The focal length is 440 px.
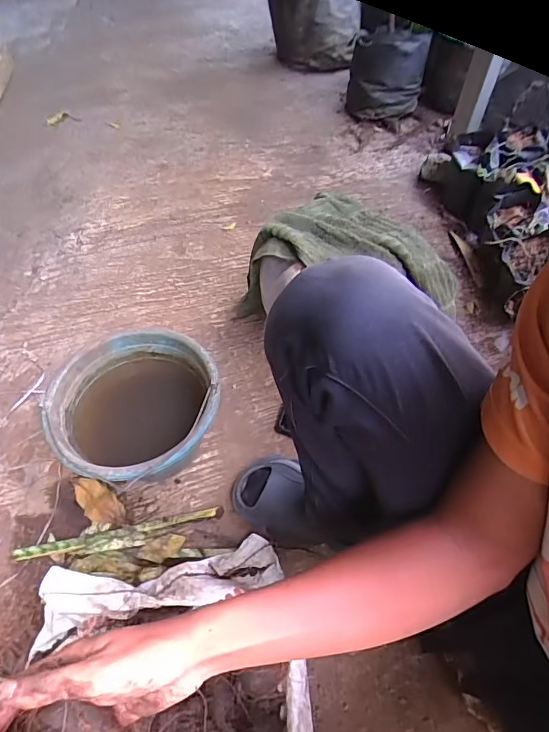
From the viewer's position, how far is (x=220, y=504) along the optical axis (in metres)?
0.71

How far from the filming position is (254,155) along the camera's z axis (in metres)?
1.20

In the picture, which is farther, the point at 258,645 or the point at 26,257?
the point at 26,257

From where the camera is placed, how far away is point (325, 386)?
323 mm

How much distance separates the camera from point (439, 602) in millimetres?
364

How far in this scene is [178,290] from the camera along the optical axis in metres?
0.97

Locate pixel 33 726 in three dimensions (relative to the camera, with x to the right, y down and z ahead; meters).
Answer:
(-0.159, 0.239, 0.291)

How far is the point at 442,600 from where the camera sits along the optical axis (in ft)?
1.20

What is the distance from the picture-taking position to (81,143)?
1171 mm

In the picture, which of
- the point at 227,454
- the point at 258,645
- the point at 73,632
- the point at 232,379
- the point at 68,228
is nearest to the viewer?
the point at 258,645

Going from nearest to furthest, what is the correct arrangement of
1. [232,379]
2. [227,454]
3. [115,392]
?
[227,454], [232,379], [115,392]

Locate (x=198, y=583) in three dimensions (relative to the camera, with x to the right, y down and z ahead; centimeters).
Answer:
(-10.5, 29.8, 60.4)

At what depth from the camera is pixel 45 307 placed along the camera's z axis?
960 millimetres

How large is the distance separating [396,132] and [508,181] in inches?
17.43

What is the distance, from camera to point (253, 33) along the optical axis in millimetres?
1305

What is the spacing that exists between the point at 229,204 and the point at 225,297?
29.8 centimetres

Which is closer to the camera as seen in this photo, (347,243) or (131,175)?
(347,243)

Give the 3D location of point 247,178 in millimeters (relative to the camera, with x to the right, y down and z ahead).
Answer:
(-71, -488, 1143)

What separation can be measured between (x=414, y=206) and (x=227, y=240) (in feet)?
1.51

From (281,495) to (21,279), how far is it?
80.7cm

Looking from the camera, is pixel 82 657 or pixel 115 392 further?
pixel 115 392

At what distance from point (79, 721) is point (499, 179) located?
1061 millimetres

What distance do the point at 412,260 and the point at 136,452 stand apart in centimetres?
74.1
